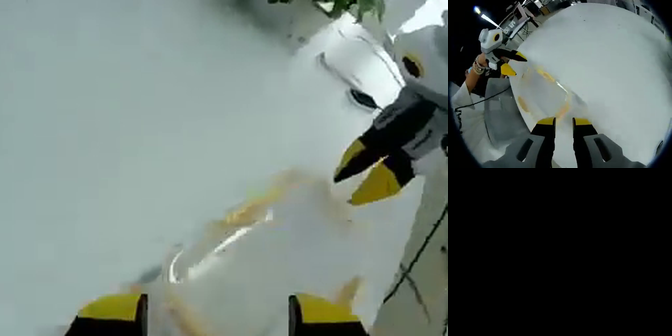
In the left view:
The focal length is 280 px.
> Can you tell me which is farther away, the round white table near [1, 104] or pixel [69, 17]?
pixel [69, 17]
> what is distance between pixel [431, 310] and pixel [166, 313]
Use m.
They're about 2.482 m apart.
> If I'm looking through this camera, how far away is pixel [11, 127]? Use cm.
That's 20.4 cm.
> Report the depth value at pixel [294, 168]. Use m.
About 0.362 m from the camera.
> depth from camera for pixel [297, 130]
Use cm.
41.1 cm, roughly.
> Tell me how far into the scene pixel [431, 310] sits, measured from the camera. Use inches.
62.7 in.
